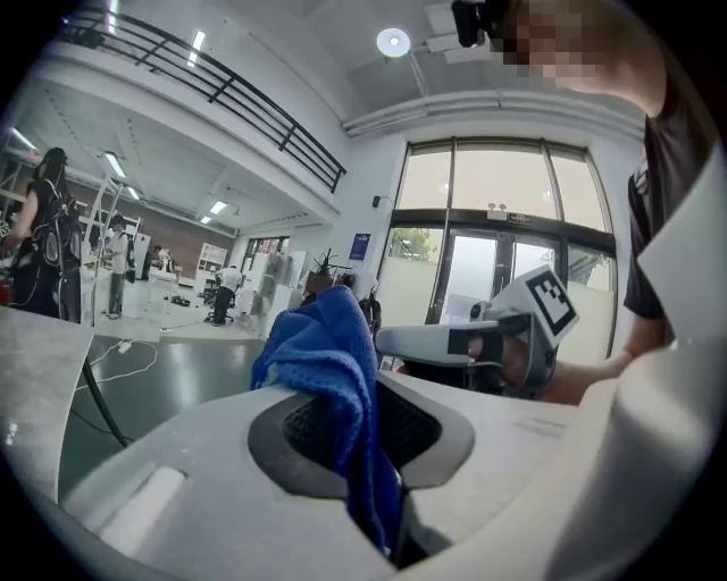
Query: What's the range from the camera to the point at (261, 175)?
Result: 190 cm
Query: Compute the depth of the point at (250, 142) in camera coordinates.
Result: 156 cm
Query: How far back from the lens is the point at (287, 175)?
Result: 220 cm
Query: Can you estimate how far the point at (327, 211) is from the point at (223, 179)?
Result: 197 cm
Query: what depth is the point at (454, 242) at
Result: 226 cm
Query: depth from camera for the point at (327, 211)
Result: 299 cm
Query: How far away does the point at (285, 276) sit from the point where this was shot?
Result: 309 cm
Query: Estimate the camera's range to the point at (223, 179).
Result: 218 cm
